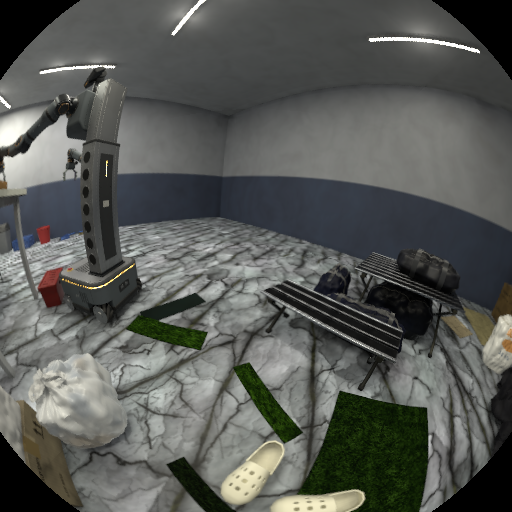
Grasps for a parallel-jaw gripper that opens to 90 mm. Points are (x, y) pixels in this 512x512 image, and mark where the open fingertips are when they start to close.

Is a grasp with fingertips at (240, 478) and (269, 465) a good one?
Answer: No

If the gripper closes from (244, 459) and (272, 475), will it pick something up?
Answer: Yes

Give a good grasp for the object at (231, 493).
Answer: [[240, 464], [270, 478]]

